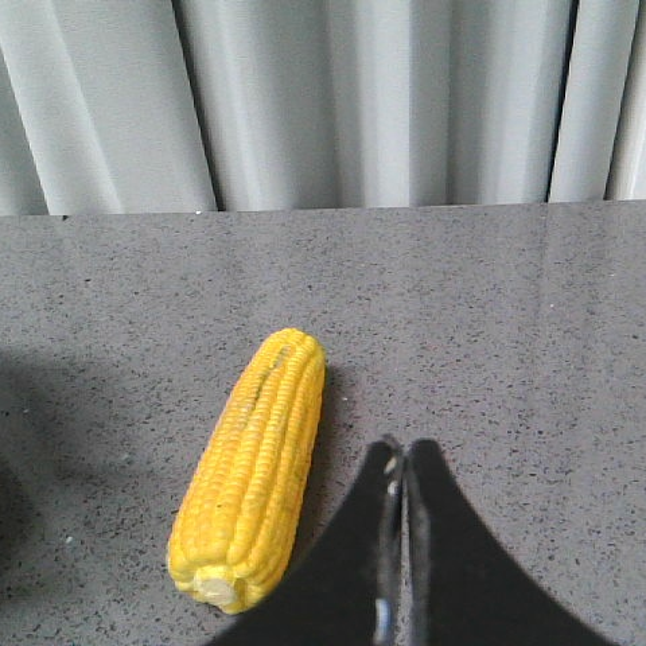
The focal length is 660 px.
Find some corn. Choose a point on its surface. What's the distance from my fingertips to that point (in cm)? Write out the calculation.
Where the fingertips would meet: pixel (407, 487), depth ≈ 11.7 cm
Corn: pixel (234, 524), depth ≈ 26.1 cm
Forward = object depth - fingertip depth = 26.1 - 11.7 = 14.4 cm
Right of the fingertips ≈ -6.7 cm
Down from the fingertips ≈ 5.3 cm
Distance = √(forward² + right² + down²) = √(14.4² + (-6.7)² + 5.3²) = 16.7 cm
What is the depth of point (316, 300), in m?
0.475
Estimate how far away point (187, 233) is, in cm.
55.9
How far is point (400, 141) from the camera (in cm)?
57.4
